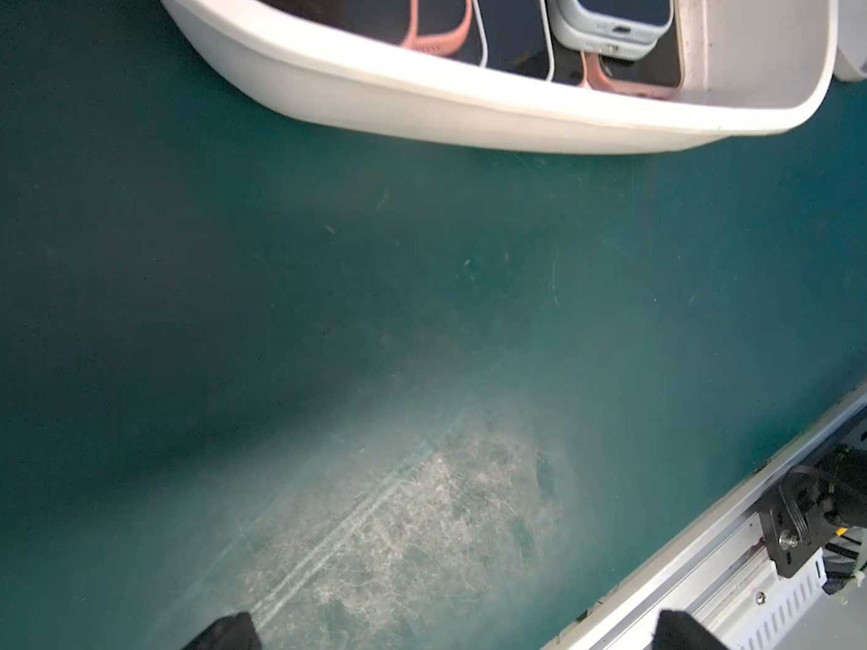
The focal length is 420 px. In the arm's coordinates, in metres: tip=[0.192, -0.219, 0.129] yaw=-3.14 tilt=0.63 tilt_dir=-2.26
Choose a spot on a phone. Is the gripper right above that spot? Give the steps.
Phone: at (623, 10)
Spot straight below the gripper: (354, 495)
Gap right in the picture ≈ 0.136 m
Gap up in the picture ≈ 0.239 m
Picture right, in the arm's axes = (cos(yaw), sin(yaw)) = (cos(-3.14), sin(-3.14)) = (-1.000, -0.002)
Picture up, in the arm's axes = (-sin(yaw), cos(yaw)) = (0.002, -1.000)
Move = gap right × picture right + gap up × picture up = 0.136 × (-1.000, -0.002) + 0.239 × (0.002, -1.000) = (-0.136, -0.239) m
Target = tip + move = (0.192, -0.219) + (-0.136, -0.239) = (0.056, -0.458) m
Distance to move = √((-0.136)² + (-0.239)²) = 0.275 m
Lined up (within 0.02 m)? 0.275 ≥ 0.02, so no
